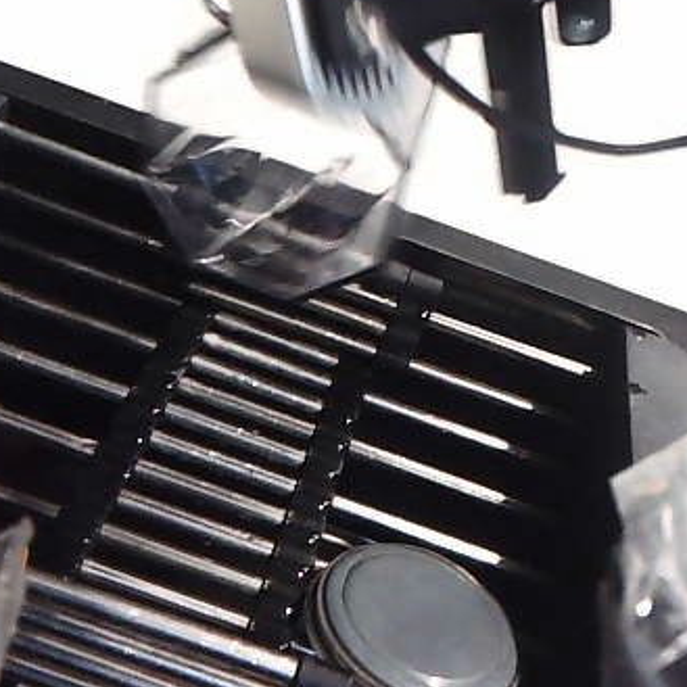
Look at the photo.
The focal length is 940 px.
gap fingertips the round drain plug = 11 inches.
